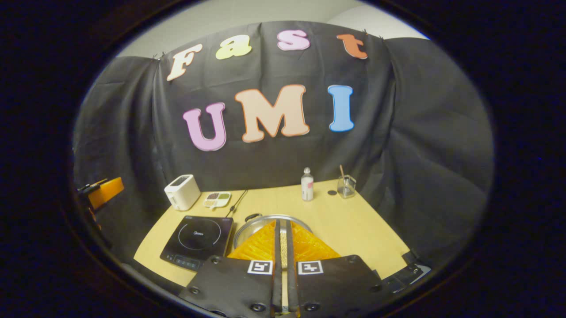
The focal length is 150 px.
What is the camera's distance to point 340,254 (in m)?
0.35

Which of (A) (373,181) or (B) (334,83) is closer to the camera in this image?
(B) (334,83)

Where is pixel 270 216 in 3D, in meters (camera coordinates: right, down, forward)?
(-0.051, 0.239, 0.519)

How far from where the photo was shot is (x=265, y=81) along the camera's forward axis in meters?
0.60

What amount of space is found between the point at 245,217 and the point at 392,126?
3.582 ft

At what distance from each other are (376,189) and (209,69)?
1404 mm

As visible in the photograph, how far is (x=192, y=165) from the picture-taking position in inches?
29.57

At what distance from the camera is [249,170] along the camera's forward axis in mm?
802

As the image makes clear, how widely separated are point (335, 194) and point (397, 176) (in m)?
0.48

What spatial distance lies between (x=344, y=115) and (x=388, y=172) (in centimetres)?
56.5

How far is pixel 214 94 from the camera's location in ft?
1.93

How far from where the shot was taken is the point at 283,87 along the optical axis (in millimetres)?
619

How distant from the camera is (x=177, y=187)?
0.62 metres

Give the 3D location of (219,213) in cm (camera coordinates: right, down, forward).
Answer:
(-33.3, 30.2, 63.6)

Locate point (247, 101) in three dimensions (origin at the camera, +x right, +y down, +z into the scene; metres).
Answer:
(-0.182, -0.347, 0.632)

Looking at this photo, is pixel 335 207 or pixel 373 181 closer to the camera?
pixel 335 207

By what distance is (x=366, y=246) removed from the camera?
1.175 ft

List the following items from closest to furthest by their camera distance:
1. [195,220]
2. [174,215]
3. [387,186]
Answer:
[195,220] < [174,215] < [387,186]

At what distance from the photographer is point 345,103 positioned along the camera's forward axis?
674mm

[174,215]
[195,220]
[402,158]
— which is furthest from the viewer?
[402,158]

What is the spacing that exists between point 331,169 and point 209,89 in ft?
2.91

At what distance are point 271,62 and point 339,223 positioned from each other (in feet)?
3.03

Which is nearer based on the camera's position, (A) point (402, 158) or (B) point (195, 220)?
(B) point (195, 220)
